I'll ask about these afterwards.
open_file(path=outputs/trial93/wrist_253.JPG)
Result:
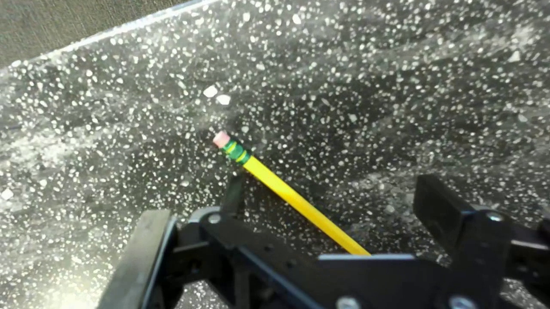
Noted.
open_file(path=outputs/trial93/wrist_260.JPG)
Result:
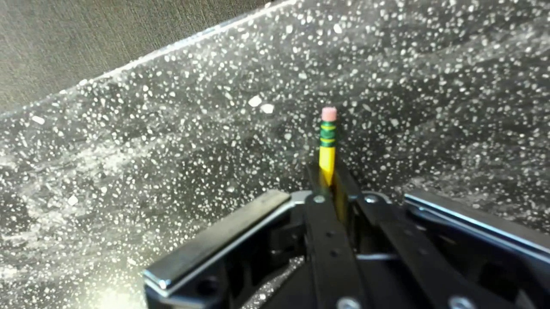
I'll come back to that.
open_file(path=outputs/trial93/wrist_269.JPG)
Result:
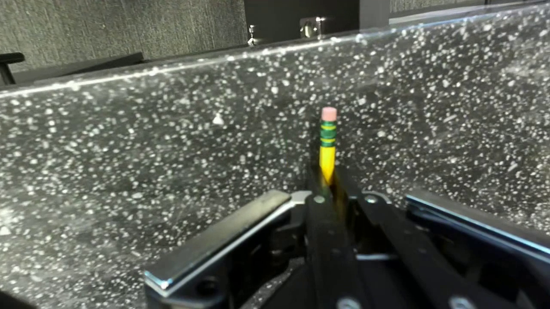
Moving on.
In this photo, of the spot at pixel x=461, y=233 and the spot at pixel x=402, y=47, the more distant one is the spot at pixel x=402, y=47.
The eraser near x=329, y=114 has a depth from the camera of sixteen centimetres.
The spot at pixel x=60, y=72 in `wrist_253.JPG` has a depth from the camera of fifteen centimetres.
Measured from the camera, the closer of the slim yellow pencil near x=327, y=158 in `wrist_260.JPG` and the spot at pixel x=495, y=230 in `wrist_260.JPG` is the spot at pixel x=495, y=230 in `wrist_260.JPG`.
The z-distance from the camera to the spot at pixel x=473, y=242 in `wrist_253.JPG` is ten centimetres.
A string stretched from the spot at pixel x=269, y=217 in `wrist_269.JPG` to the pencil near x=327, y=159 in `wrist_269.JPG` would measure six centimetres.
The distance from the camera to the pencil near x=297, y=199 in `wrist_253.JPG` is seventeen centimetres.
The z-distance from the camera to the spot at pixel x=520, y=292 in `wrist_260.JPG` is nine centimetres.
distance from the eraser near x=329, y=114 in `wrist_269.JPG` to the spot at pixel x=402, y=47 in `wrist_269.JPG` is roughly six centimetres
